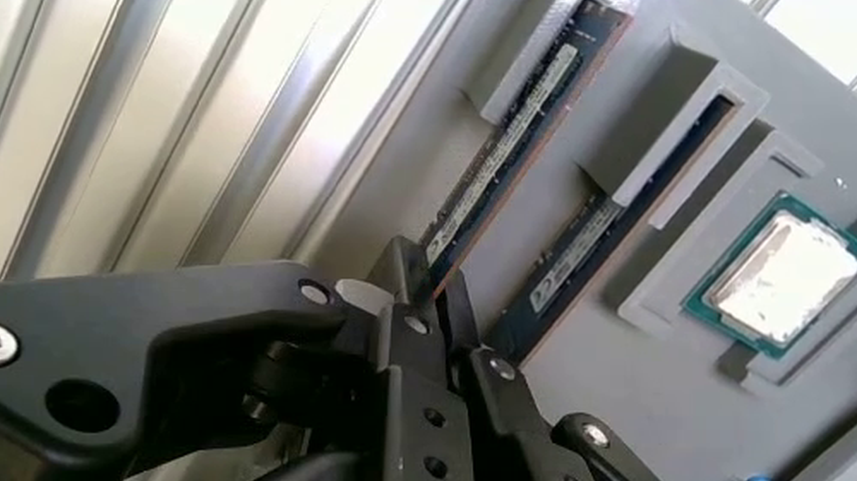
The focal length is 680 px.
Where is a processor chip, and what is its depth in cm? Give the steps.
Pixel: (792, 262)
Endpoints: (732, 334), (830, 224)
Size in the image = √((830 − 732)² + (334 − 224)²) = 147 px
Physical size ≈ 3.6 cm
Depth = focal length × physical size / size in the image = 680 × 3.6 / 147 = 16.7 cm
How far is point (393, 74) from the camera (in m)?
0.162
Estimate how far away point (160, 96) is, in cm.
16.3
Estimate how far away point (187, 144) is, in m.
0.169
